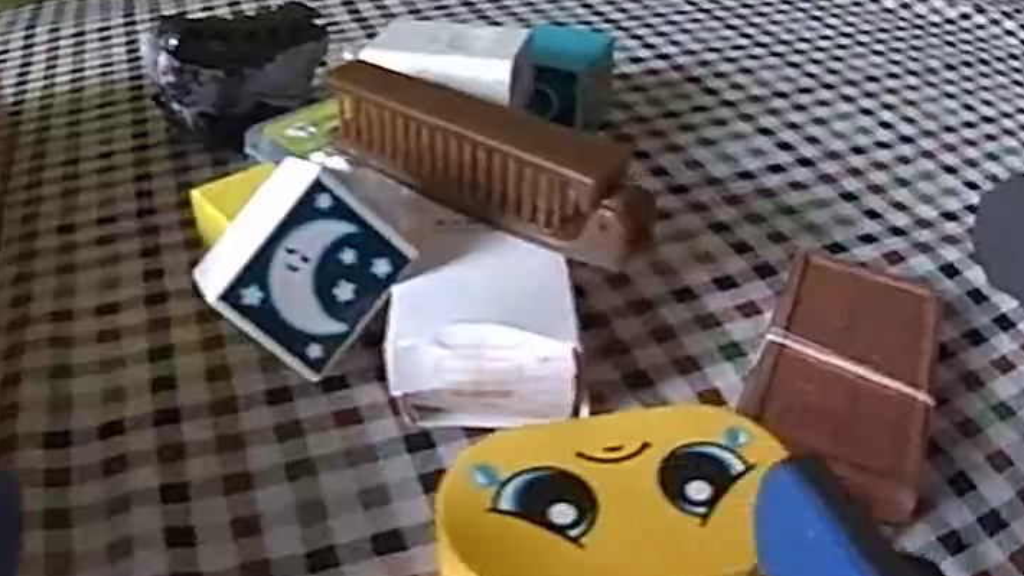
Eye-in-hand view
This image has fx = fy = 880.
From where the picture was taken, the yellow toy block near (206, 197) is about twenty-three centimetres away.
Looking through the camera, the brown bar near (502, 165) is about twenty centimetres away.
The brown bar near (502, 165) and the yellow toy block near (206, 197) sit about eight centimetres from each other.
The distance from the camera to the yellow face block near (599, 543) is thirteen centimetres.
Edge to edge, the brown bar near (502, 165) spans three centimetres.
